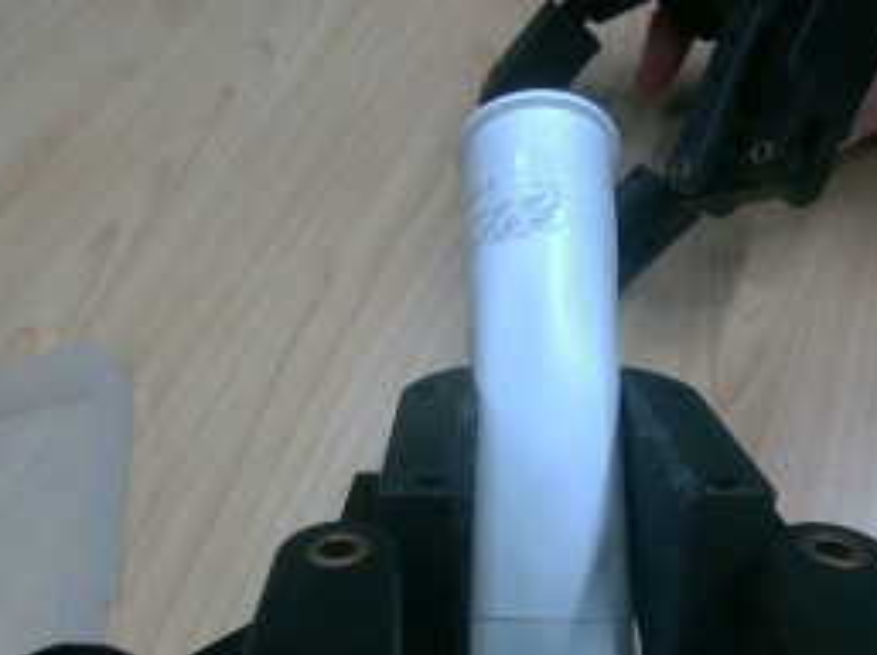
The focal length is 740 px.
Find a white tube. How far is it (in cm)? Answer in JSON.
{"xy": [540, 394], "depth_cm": 9.7}
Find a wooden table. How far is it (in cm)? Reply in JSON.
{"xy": [175, 189], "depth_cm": 27.8}
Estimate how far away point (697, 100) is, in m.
0.183
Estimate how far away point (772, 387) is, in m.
0.197
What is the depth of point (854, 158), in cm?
24.0
